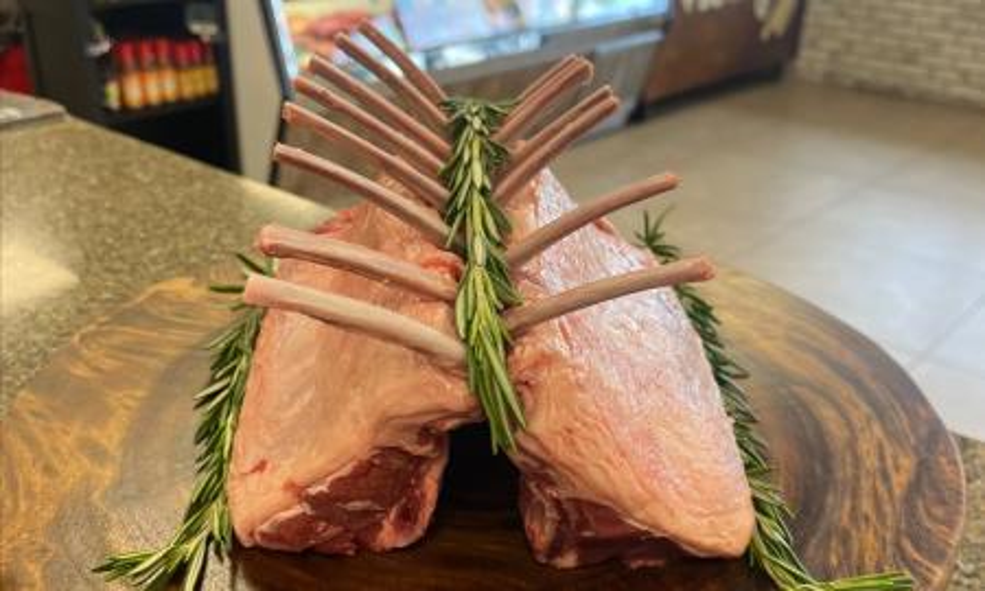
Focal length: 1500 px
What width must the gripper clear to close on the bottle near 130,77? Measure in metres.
0.048 metres
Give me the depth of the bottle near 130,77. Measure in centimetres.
406.7 centimetres
